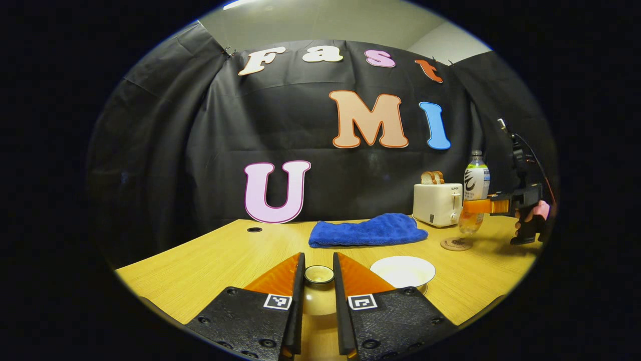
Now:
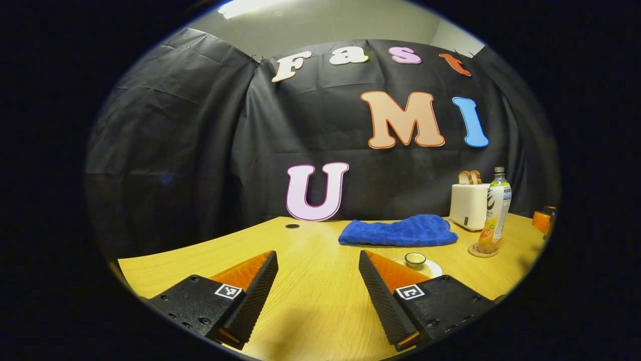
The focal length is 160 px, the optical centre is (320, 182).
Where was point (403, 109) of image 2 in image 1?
[371, 110]
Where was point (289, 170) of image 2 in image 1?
[247, 169]
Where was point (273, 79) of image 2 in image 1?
[240, 72]
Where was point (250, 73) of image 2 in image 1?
[218, 65]
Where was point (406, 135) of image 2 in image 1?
[371, 136]
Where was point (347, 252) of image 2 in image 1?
[320, 255]
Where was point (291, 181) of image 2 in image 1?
[248, 180]
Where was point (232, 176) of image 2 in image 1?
[187, 175]
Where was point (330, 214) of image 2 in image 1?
[293, 215]
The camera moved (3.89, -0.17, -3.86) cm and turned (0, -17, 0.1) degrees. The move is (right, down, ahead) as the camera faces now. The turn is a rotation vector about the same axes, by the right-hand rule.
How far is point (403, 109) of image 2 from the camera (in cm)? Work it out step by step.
Same point in image 1: (371, 110)
Lens distortion: too large to triangulate
Depth ≈ 68.5 cm
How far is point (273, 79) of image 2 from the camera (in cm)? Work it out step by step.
Same point in image 1: (240, 72)
Lens distortion: too large to triangulate
Depth ≈ 103.9 cm
